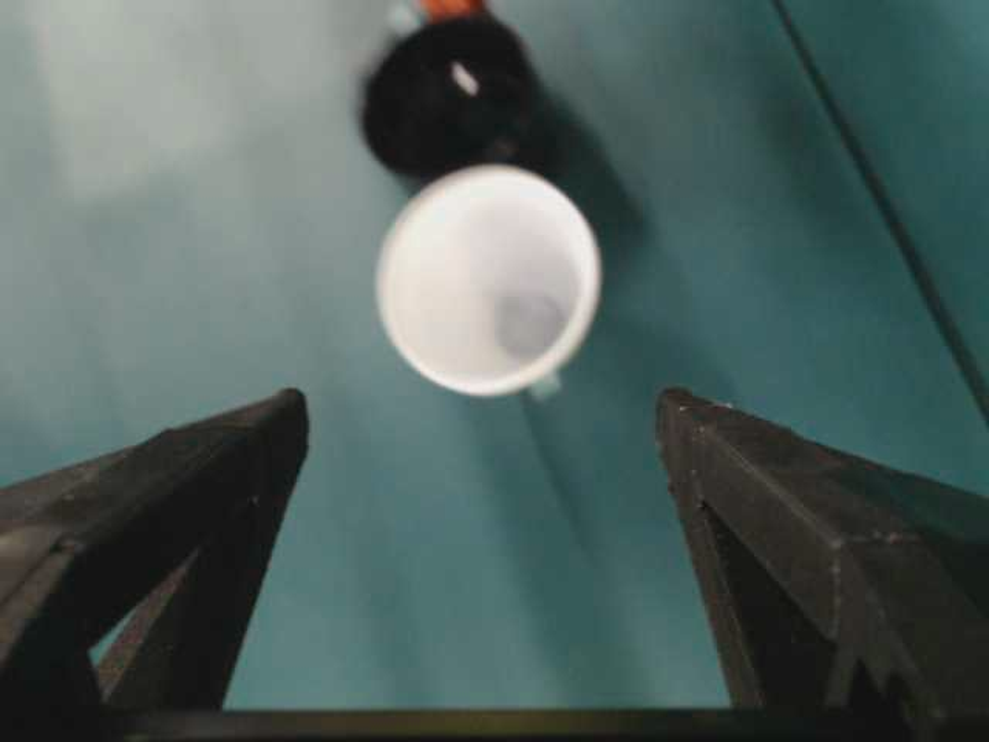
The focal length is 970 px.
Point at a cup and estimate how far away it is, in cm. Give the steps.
Position in the image: (489, 266)
Opposite edges: (377, 280), (600, 280)
Span in the image = 600 - 377 = 223 px
Actual span ≈ 8.3 cm
Depth = focal length · actual span / span in the image = 970 · 8.3 / 223 = 36.1 cm
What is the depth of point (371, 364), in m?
0.421
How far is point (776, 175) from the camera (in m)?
0.393
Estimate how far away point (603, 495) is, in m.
0.389
